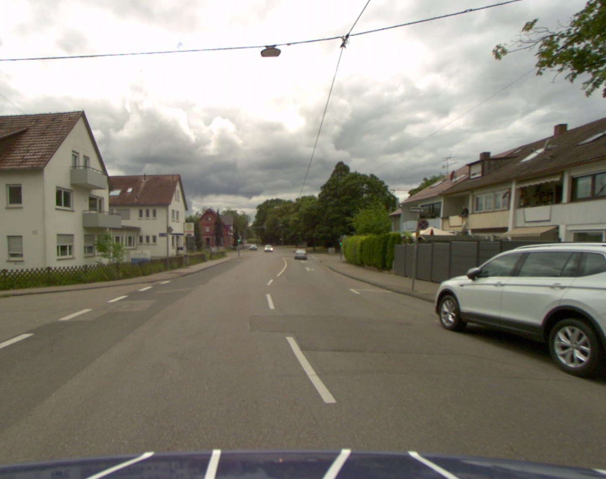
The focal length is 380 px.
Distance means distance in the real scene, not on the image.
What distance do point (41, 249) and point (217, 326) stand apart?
17.3m

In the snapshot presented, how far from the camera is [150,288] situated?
602 inches

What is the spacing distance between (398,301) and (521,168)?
18.7 meters

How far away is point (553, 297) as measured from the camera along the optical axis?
5814 mm

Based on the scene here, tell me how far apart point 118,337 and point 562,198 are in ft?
76.5

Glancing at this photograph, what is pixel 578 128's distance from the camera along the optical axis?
98.7 feet

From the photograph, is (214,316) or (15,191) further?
(15,191)

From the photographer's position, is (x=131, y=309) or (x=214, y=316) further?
(x=131, y=309)

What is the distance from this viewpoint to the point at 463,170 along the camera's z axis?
40.8m

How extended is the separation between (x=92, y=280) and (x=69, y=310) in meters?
7.69

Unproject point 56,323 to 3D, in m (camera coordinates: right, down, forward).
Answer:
(-5.98, 2.03, 8.09)

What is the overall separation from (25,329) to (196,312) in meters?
4.05

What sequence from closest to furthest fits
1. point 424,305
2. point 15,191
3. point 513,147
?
point 424,305 → point 15,191 → point 513,147

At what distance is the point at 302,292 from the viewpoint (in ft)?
41.5

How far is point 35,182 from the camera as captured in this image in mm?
19131

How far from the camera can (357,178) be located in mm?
83171

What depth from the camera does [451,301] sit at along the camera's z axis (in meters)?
8.31

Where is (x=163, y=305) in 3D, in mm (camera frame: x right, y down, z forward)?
(-4291, 1988, 10881)

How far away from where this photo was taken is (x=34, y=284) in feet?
47.2

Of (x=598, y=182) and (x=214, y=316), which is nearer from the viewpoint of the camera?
(x=214, y=316)

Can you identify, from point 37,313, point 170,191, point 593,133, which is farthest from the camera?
point 170,191

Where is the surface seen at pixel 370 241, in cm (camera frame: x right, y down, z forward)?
(469, 22, 3152)

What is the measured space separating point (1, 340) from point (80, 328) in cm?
154
